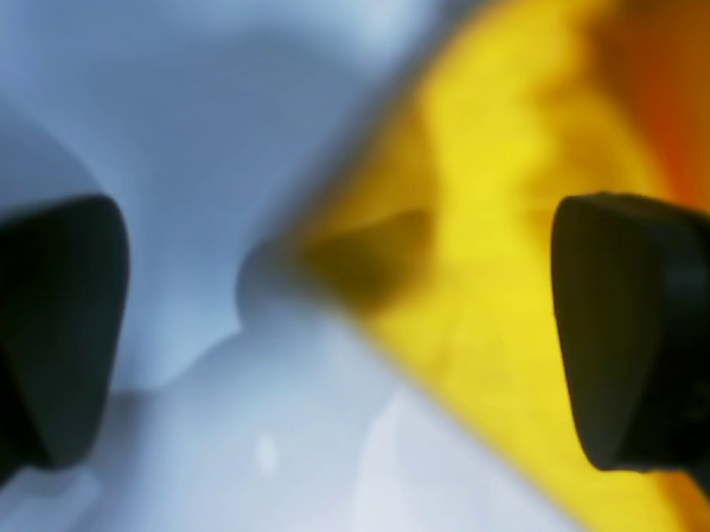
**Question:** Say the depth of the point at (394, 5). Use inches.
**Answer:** 5.9 inches

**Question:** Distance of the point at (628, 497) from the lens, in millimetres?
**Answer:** 168 millimetres

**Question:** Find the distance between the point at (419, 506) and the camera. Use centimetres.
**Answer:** 14.2 centimetres

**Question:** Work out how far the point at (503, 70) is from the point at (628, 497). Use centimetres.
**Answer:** 11.4 centimetres

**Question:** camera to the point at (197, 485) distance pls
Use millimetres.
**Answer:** 124 millimetres

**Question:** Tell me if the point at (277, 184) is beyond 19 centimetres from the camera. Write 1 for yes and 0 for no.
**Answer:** 0

